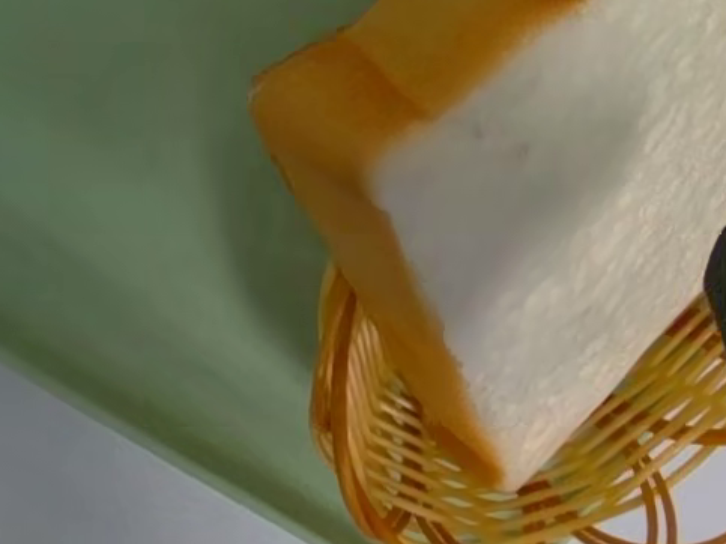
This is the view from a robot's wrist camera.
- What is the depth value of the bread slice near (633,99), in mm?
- About 142mm.
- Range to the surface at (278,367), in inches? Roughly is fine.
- About 8in.
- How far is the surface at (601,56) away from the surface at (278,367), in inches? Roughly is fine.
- About 4in.
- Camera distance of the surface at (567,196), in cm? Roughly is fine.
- About 14cm.
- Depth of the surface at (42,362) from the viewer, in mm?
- About 190mm.
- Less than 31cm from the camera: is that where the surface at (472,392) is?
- Yep.
